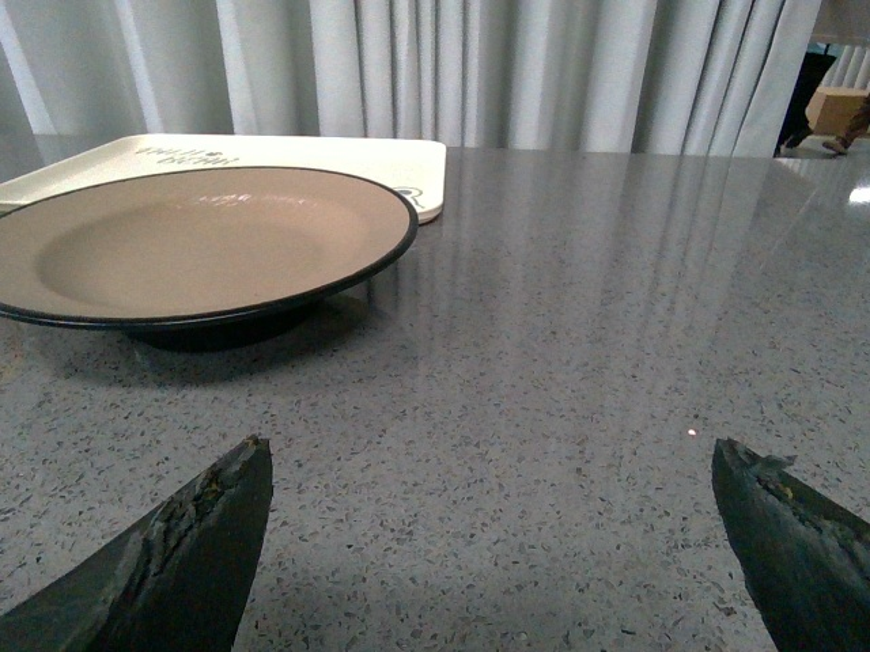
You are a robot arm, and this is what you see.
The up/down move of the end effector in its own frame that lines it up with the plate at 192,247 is 5.2 cm down.
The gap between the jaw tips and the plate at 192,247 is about 29.2 cm.
